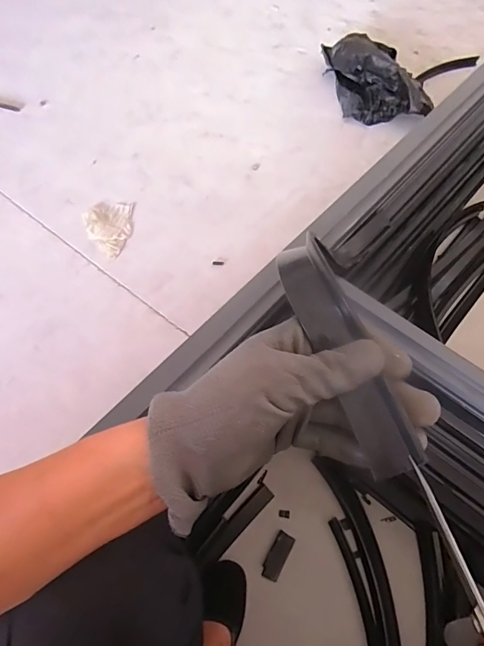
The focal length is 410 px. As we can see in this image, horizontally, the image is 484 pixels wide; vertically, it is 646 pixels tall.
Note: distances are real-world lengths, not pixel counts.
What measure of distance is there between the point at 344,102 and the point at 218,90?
1.255ft

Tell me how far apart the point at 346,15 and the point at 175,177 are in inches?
42.13

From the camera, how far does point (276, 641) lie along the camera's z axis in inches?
23.32

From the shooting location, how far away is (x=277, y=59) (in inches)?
54.67

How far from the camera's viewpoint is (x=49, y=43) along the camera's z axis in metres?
1.485

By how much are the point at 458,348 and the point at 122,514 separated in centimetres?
81.3

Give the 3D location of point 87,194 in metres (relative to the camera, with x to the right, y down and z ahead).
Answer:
(-0.386, -0.322, 1.070)

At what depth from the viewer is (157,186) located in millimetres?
1093

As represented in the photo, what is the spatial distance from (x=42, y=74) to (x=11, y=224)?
673 mm

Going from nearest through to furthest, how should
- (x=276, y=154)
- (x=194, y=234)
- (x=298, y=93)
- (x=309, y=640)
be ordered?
(x=309, y=640), (x=194, y=234), (x=276, y=154), (x=298, y=93)

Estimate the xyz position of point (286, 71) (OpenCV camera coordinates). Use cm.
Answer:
(14.7, -81.1, 135.5)

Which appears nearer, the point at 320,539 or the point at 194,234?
the point at 320,539

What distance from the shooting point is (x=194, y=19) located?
1529 millimetres

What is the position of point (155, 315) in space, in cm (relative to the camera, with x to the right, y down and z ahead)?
(-18.7, -1.5, 90.7)

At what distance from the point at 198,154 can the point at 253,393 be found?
1097mm

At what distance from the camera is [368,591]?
0.615 meters

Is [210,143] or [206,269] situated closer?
[206,269]

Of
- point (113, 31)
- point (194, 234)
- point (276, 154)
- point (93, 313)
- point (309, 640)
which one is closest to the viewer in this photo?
point (309, 640)

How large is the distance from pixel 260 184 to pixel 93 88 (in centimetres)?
62.8

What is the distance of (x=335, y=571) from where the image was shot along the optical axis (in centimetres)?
63.6

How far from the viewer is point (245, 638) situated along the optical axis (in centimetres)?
59.0

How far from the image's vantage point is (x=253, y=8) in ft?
5.213

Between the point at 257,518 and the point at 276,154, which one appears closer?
the point at 257,518
